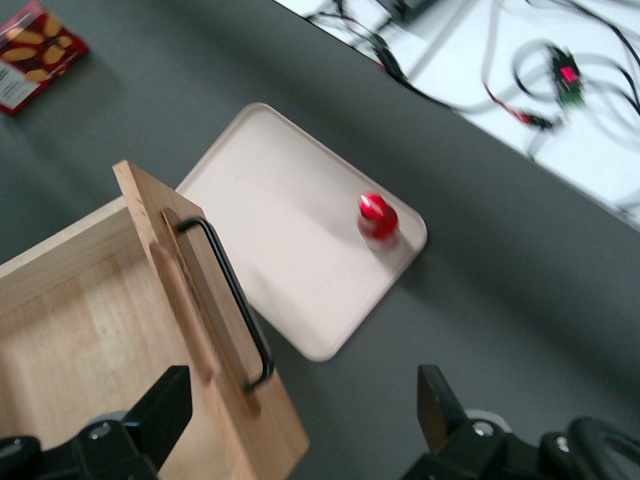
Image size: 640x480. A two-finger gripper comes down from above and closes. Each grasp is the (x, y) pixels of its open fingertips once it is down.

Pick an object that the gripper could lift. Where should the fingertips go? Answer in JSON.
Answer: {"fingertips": [[354, 225], [403, 213]]}

